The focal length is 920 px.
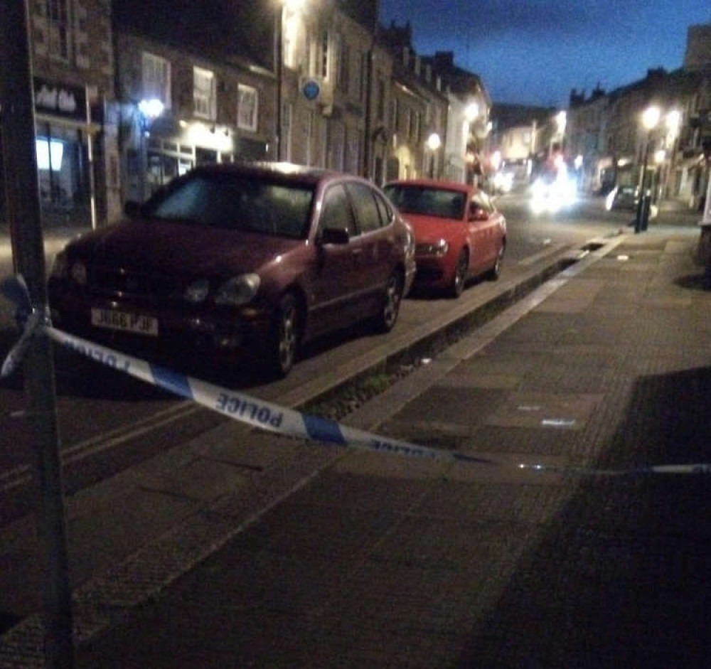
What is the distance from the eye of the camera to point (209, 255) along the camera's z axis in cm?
696

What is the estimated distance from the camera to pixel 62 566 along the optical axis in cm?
245

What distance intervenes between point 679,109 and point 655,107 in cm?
2917

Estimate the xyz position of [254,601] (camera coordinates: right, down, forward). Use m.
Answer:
(-0.39, 1.03, 3.57)

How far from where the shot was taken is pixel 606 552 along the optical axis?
406 cm

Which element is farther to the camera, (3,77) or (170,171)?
(170,171)

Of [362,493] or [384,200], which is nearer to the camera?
[362,493]

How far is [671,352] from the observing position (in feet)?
28.2

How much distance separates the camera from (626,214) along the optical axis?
44.8 meters

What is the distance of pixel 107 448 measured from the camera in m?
5.45

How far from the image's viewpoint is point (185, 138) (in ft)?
90.0

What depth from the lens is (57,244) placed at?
1822 cm

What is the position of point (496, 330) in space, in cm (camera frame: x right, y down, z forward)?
(152, -5, 996)

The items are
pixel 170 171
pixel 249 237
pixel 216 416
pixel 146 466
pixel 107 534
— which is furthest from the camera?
pixel 170 171

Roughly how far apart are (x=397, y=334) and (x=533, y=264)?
9120 mm

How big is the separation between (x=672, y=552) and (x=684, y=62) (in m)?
18.9

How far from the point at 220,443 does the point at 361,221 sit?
4.09 m

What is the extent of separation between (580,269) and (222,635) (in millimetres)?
14199

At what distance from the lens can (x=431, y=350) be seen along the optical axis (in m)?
9.45

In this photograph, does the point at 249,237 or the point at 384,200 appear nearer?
the point at 249,237

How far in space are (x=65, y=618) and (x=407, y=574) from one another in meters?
1.69

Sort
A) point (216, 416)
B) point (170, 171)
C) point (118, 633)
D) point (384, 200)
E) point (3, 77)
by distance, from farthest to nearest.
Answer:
1. point (170, 171)
2. point (384, 200)
3. point (216, 416)
4. point (118, 633)
5. point (3, 77)

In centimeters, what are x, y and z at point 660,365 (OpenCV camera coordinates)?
(266, 27, 804)
